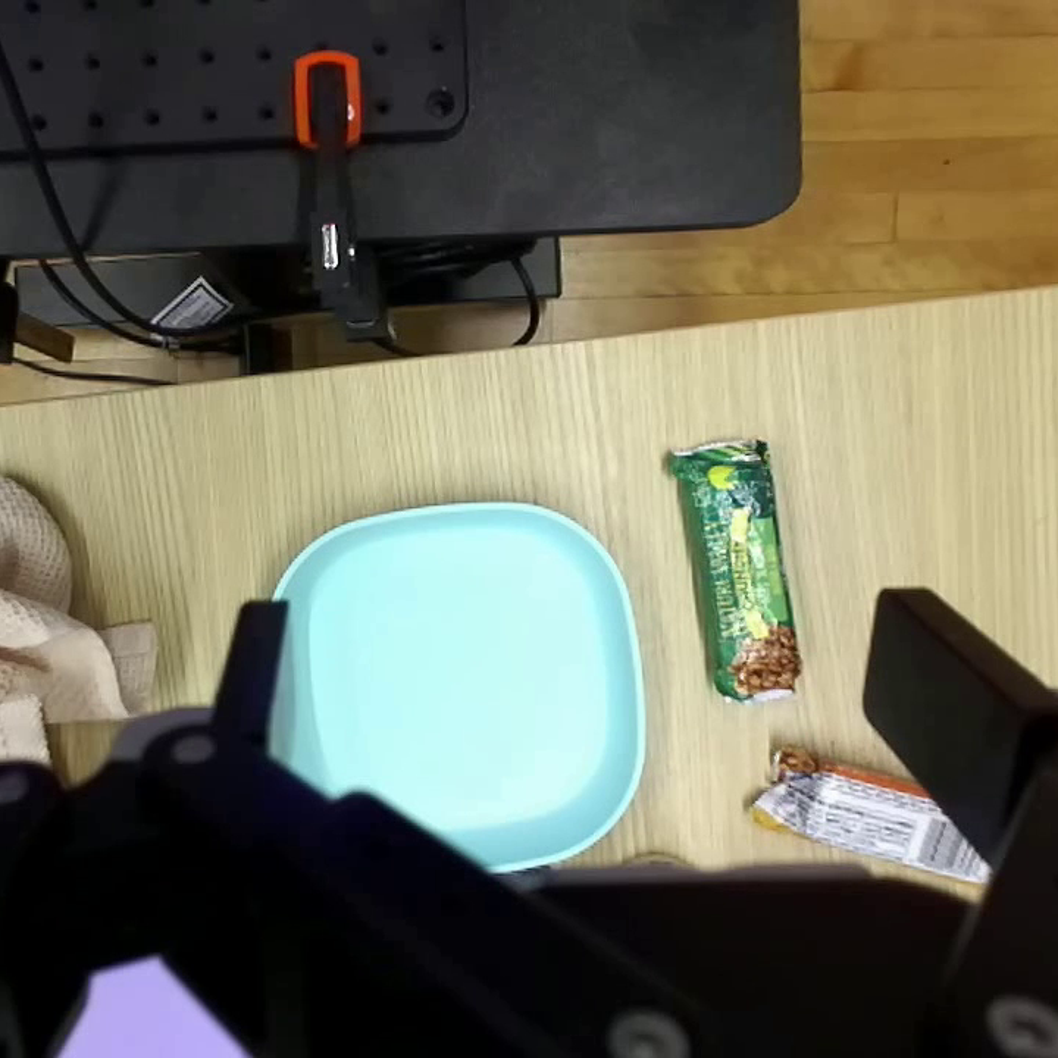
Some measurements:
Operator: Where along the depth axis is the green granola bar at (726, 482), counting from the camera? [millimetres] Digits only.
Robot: 531
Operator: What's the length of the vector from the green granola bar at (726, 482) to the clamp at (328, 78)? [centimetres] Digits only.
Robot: 27.0
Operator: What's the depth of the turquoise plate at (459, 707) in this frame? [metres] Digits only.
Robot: 0.562
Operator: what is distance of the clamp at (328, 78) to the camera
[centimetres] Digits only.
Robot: 48.1
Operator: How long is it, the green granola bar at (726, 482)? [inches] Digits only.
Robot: 5.1
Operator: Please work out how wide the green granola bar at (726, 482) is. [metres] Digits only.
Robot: 0.042
